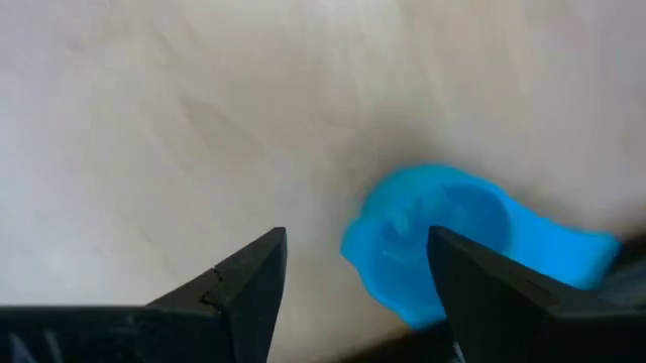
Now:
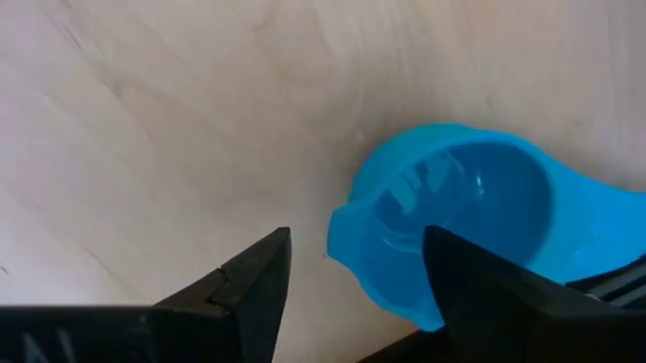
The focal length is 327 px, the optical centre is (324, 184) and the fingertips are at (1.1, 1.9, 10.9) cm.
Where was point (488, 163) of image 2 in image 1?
[467, 200]
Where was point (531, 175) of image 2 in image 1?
[497, 212]
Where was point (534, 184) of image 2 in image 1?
[499, 218]
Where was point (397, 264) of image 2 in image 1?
[392, 271]
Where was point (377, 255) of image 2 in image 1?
[380, 260]
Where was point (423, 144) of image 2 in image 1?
[425, 179]
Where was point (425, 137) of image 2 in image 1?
[428, 174]
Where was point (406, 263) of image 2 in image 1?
[399, 272]
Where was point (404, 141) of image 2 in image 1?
[411, 175]
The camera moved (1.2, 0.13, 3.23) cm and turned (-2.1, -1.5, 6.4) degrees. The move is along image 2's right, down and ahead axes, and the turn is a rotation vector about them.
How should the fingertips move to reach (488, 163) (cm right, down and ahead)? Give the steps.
In image 1: (467, 200)
Lens distortion: small
Corrected for the turn = (467, 200) rotated by (2.1, 1.5, -6.4) degrees = (478, 171)
Parallax in x = 478 − 488 = -10 px
Pixels from centre = 478 − 324 = 154 px
Depth = (focal length × move right − pixels from centre × move ahead) / parallax = (327 × 1.2 − 154 × 3.23) / (-10) = (392.4 − 497.42) / (-10) = -105.02 / (-10) = 10.5 cm
Right of the camera = (x − centre x) × depth / focal length = (488 − 324) × 10.5 / 327 = 5.3 cm
Down from the camera = (y − centre y) × depth / focal length = (163 − 184) × 10.5 / 327 = -0.7 cm
Offset = (right, down, depth) − fingertips = (5.3, -0.7, 10.5) − (1.1, 1.9, 10.9) = (4.2, -2.6, -0.4) cm
Is that point where the fingertips would close? no
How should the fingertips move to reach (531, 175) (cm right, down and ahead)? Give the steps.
In image 1: (497, 212)
Lens distortion: small
Corrected for the turn = (497, 212) rotated by (2.1, 1.5, -6.4) degrees = (509, 180)
Parallax in x = 509 − 531 = -22 px
Pixels from centre = 509 − 324 = 185 px
Depth = (focal length × move right − pixels from centre × move ahead) / parallax = (327 × 1.2 − 185 × 3.23) / (-22) = (392.4 − 597.55) / (-22) = -205.15 / (-22) = 9.3 cm
Right of the camera = (x − centre x) × depth / focal length = (531 − 324) × 9.3 / 327 = 5.9 cm
Down from the camera = (y − centre y) × depth / focal length = (175 − 184) × 9.3 / 327 = -0.3 cm
Offset = (right, down, depth) − fingertips = (5.9, -0.3, 9.3) − (1.1, 1.9, 10.9) = (4.8, -2.2, -1.6) cm
Is that point where the fingertips would close? no
